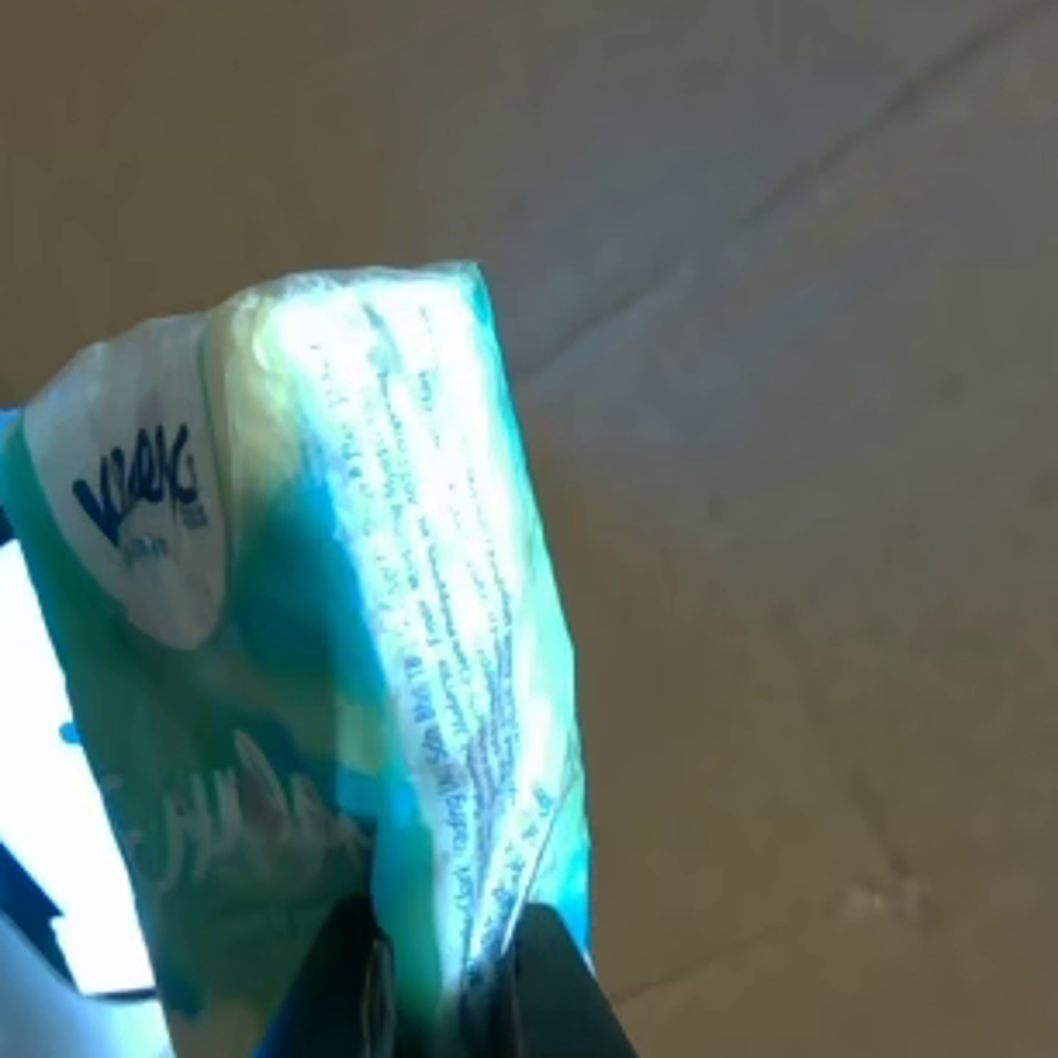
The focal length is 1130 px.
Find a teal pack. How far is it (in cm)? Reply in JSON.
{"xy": [261, 468], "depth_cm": 8.0}
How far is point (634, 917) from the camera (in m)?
0.289
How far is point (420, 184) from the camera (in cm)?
22.9
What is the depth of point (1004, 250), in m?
0.201
